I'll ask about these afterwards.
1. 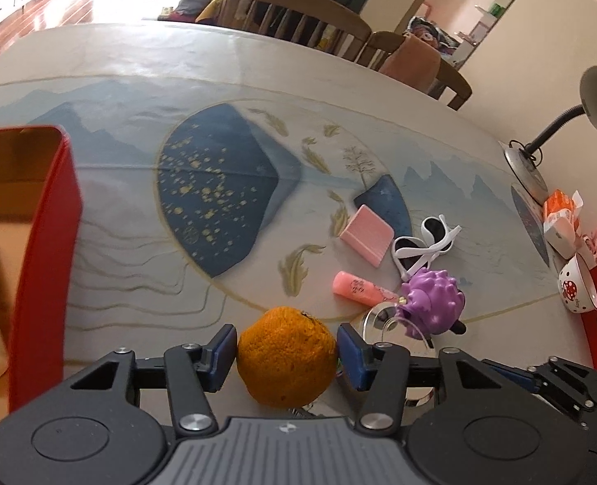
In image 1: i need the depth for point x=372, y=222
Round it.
about 26cm
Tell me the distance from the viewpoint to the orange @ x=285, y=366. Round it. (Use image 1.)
about 12cm
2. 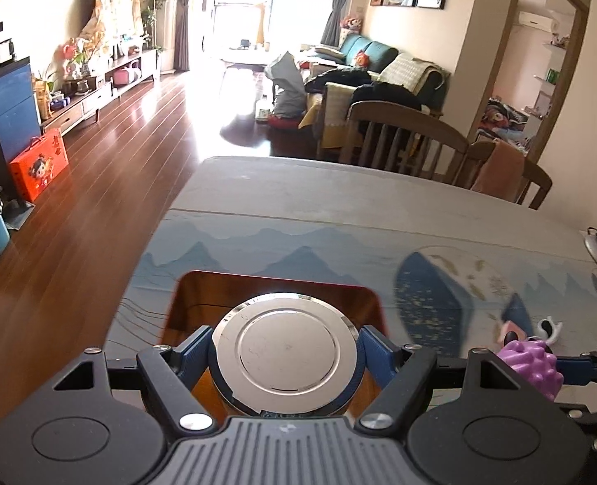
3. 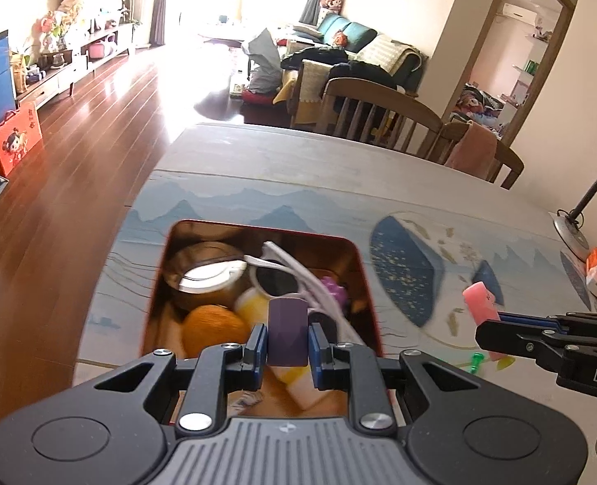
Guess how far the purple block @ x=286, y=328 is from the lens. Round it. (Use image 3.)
about 15cm
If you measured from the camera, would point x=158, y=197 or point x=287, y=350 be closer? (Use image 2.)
point x=287, y=350
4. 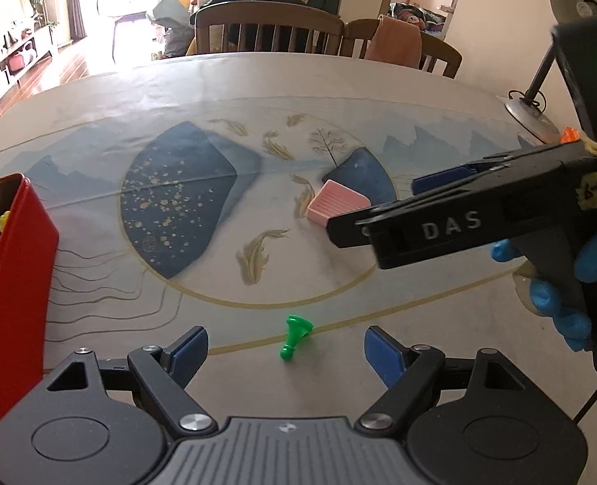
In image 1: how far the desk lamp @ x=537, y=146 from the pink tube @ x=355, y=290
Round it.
about 75cm
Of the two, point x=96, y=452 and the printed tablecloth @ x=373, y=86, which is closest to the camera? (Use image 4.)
point x=96, y=452
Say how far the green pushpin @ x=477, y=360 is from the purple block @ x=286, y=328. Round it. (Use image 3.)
about 29cm
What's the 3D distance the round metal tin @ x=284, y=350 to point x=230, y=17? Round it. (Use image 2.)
about 492cm
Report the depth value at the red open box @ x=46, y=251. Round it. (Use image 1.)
about 11cm
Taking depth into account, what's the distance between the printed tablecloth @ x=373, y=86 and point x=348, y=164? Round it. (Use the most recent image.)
about 23cm
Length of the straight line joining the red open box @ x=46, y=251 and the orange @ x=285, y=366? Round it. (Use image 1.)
about 13cm
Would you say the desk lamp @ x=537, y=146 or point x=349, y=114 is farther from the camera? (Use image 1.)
the desk lamp @ x=537, y=146
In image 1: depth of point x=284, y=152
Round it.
about 28cm
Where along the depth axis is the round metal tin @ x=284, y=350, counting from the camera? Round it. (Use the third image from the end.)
about 13cm
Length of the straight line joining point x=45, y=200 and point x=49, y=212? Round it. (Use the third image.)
about 12cm
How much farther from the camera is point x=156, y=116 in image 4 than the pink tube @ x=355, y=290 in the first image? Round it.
9cm
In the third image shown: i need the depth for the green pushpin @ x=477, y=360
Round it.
about 30cm
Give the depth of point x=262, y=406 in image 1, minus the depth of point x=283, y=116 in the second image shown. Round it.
-219cm
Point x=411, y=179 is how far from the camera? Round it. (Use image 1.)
about 35cm
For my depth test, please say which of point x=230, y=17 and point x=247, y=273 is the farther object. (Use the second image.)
point x=230, y=17
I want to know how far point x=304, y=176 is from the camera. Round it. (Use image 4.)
about 27cm
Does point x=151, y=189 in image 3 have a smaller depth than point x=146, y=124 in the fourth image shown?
no
